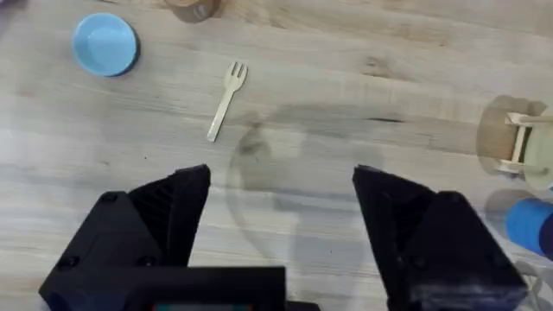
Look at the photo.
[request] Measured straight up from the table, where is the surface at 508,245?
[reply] Measured up from the table, the surface at 508,245 is at 0.0 cm.
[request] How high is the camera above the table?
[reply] The lens's height over the table is 43.8 cm.
